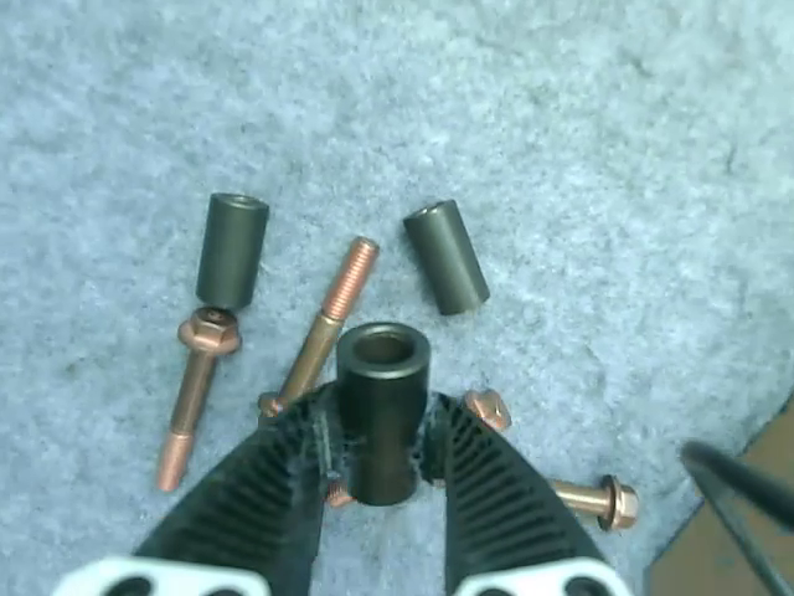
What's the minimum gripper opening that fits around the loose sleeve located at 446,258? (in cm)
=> ~1.7 cm
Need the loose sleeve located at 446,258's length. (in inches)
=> ~1.4 in
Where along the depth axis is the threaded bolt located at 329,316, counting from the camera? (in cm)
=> ~18.5 cm
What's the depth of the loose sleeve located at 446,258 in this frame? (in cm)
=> ~17.2 cm
